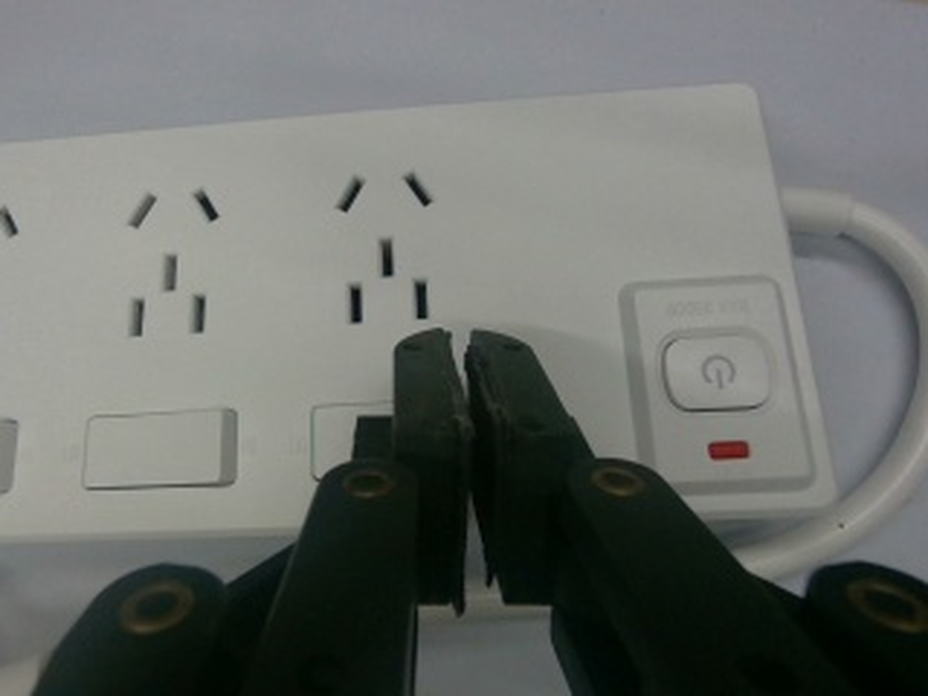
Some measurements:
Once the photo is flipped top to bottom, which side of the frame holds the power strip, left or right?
Left.
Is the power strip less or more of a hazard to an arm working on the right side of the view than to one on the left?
Less.
